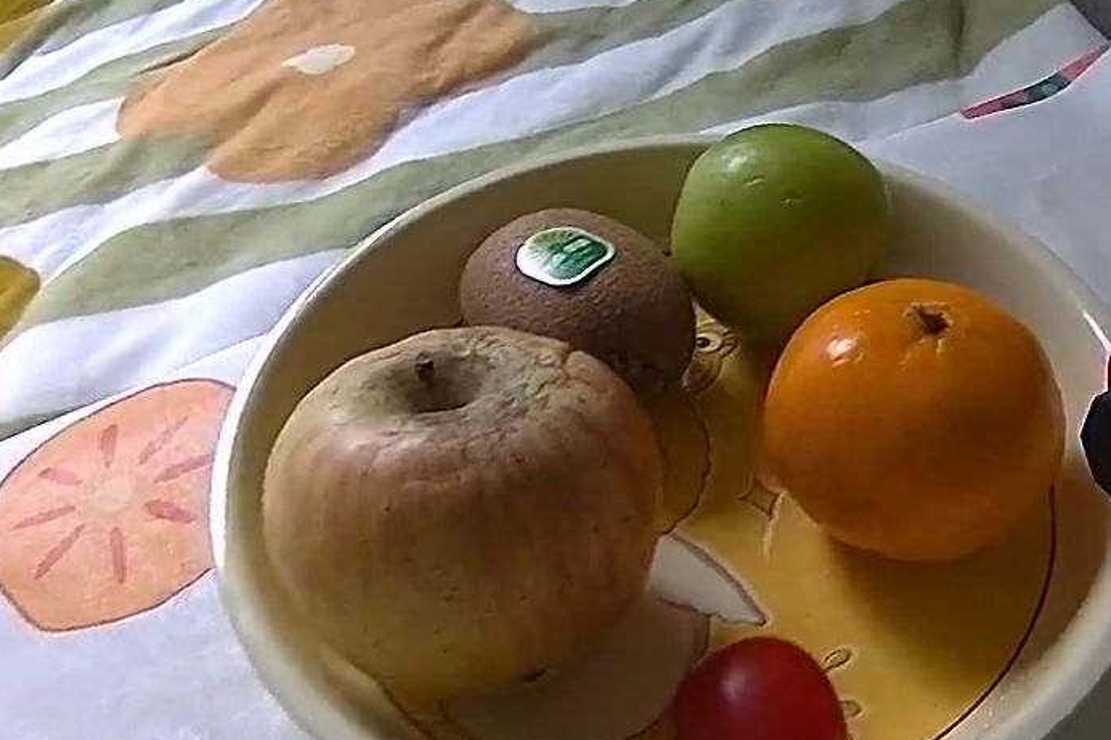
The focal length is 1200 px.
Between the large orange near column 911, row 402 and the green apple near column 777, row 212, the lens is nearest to the large orange.
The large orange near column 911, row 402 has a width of 0.059 metres.
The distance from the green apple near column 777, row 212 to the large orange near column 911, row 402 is 0.068 metres.
